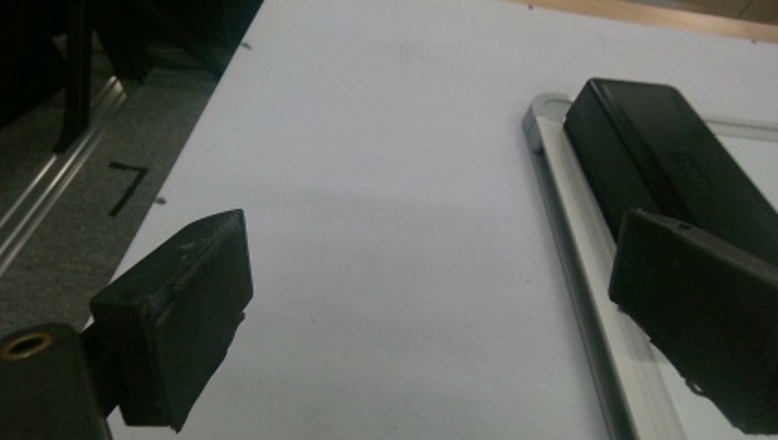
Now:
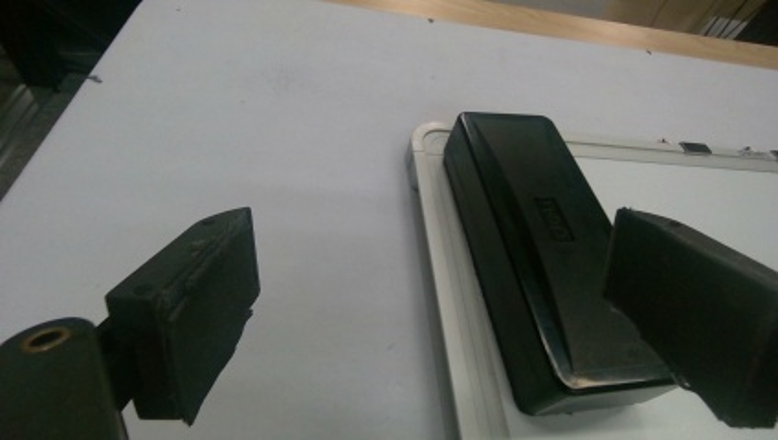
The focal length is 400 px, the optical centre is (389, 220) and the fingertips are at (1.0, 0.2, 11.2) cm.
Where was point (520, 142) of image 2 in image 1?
[650, 105]
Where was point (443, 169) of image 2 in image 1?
[564, 133]
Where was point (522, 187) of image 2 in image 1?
[657, 143]
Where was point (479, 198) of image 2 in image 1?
[615, 152]
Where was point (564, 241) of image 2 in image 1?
[705, 190]
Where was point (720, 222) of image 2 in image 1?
out of view
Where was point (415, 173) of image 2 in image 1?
[539, 135]
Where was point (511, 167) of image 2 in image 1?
[644, 125]
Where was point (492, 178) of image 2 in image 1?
[628, 134]
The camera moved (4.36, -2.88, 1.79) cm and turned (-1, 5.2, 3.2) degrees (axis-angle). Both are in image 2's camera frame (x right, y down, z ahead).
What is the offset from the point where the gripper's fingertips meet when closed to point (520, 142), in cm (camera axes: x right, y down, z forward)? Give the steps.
Same point in image 1: (650, 105)
Lens distortion: small
Corrected for the turn = (650, 105) rotated by (1, -5.2, -3.2) degrees = (596, 91)
Parallax in x = 596 − 520 = 76 px
Pixels from centre = 596 − 389 = 207 px
Depth = (focal length × move right − pixels from centre × move ahead) / parallax = (400 × 4.36 − 207 × 1.79) / 76 = (1744 − 370.53) / 76 = 1373.47 / 76 = 18.1 cm
Right of the camera = (x − centre x) × depth / focal length = (520 − 389) × 18.1 / 400 = 5.9 cm
Down from the camera = (y − centre y) × depth / focal length = (142 − 220) × 18.1 / 400 = -3.5 cm
From the fingertips = (right, down, depth) − fingertips = (5.9, -3.5, 18.1) − (1.0, 0.2, 11.2) = (4.9, -3.7, 6.9) cm
Between the fingers? no
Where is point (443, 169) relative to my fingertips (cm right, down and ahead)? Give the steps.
Same point in image 1: (564, 133)
Lens distortion: small
Corrected for the turn = (564, 133) rotated by (1, -5.2, -3.2) degrees = (518, 120)
Parallax in x = 518 − 443 = 75 px
Pixels from centre = 518 − 389 = 129 px
Depth = (focal length × move right − pixels from centre × move ahead) / parallax = (400 × 4.36 − 129 × 1.79) / 75 = (1744 − 230.91) / 75 = 1513.09 / 75 = 20.2 cm
Right of the camera = (x − centre x) × depth / focal length = (443 − 389) × 20.2 / 400 = 2.7 cm
Down from the camera = (y − centre y) × depth / focal length = (169 − 220) × 20.2 / 400 = -2.6 cm
From the fingertips = (right, down, depth) − fingertips = (2.7, -2.6, 20.2) − (1.0, 0.2, 11.2) = (1.7, -2.8, 9.0) cm
Between the fingers? no
